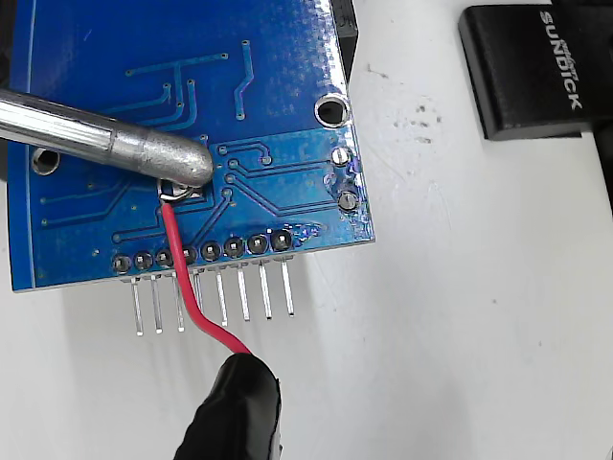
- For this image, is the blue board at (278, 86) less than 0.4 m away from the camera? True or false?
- True.
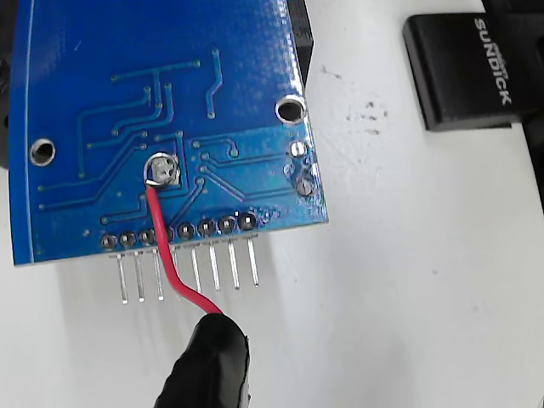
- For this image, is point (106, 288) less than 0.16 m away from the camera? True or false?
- False.
